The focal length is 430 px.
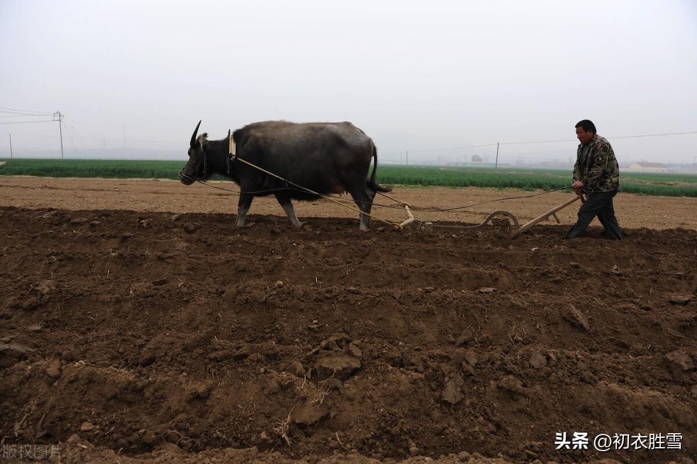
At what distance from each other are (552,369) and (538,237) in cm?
440

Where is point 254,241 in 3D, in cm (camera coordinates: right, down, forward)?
(-149, 15, 678)

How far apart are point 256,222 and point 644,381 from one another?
711 centimetres

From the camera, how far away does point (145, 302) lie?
14.9 ft

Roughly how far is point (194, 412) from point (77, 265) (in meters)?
3.66

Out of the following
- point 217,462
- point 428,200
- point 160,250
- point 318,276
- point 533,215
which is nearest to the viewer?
point 217,462

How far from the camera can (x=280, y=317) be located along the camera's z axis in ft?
14.3

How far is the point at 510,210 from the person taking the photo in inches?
572

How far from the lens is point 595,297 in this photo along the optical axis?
4.95m

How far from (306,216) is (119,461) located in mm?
8710

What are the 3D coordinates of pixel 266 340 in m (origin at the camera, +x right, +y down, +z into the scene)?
(-0.77, 1.03, 4.02)

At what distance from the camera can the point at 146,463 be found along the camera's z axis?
8.73 ft

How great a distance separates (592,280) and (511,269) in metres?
0.95

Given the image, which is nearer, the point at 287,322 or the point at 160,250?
the point at 287,322

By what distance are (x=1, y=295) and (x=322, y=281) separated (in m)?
3.56

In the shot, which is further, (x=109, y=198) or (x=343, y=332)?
(x=109, y=198)

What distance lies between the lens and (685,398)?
3270 mm

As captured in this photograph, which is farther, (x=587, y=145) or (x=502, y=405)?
(x=587, y=145)

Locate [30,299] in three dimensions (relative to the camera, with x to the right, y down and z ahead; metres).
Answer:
(-3.37, 0.71, 4.51)

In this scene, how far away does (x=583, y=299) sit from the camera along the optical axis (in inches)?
187

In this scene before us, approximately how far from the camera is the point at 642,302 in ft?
15.5

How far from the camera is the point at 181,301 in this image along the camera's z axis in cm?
455

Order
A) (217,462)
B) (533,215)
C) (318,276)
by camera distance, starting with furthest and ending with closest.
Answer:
(533,215) > (318,276) > (217,462)
